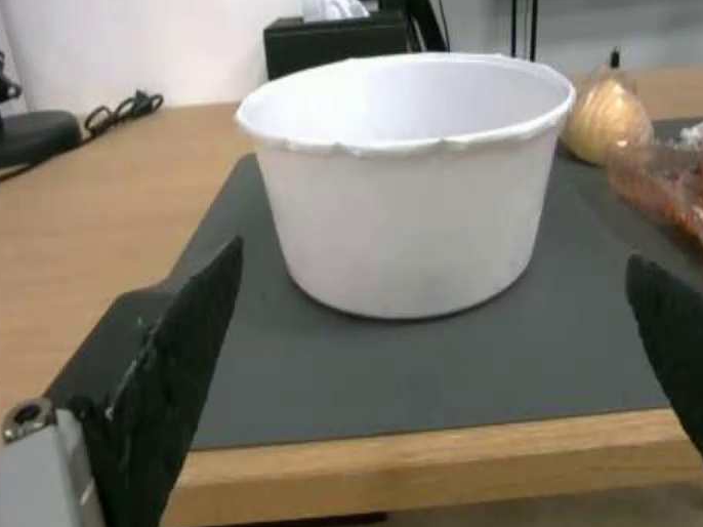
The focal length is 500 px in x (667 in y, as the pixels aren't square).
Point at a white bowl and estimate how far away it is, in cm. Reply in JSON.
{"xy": [406, 181], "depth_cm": 27.2}
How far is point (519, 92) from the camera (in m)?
0.381
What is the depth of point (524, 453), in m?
0.238
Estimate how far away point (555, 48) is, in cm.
296.0
